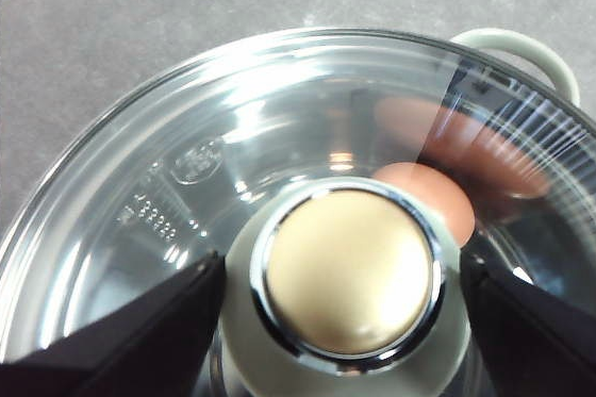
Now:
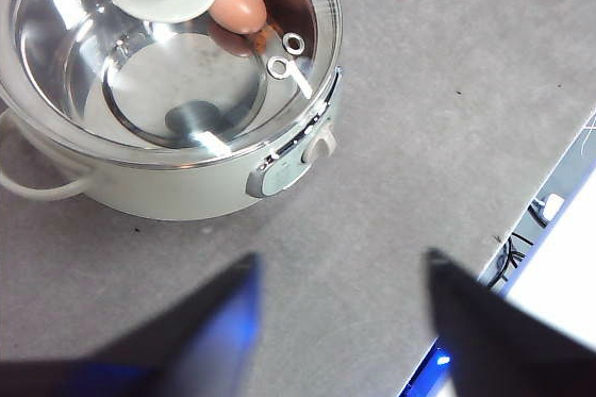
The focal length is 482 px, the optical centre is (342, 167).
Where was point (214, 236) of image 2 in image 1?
out of view
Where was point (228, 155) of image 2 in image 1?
out of view
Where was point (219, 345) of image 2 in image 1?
on the gripper
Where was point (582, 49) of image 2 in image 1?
out of view
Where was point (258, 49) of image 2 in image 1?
hidden
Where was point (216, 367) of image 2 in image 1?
on the gripper
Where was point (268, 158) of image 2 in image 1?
out of view
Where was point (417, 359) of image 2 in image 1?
out of view
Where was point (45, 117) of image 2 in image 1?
out of view
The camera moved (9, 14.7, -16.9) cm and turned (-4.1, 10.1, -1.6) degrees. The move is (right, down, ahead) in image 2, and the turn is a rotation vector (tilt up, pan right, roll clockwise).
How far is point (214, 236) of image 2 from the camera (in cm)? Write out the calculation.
Match in image 1: out of view, so can't triangulate
Depth ≈ 42.2 cm
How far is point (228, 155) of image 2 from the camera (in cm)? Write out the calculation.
Match in image 1: out of view, so can't triangulate
Depth ≈ 30.9 cm
